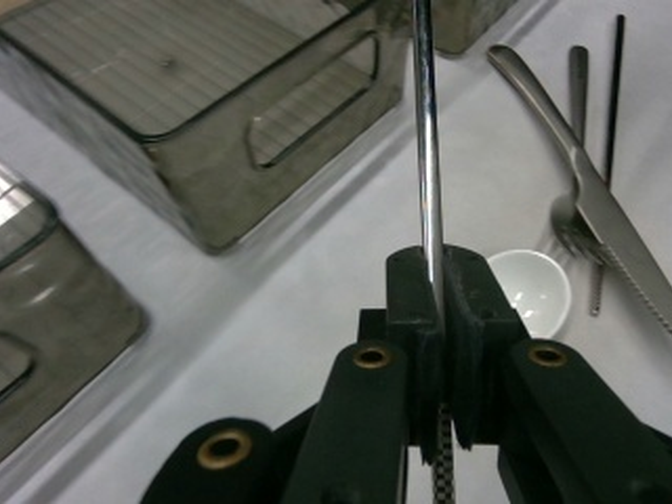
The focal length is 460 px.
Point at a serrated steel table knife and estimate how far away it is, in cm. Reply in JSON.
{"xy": [597, 234], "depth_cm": 21.2}
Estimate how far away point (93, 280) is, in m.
0.153
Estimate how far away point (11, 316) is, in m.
0.133
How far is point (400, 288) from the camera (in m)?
0.091
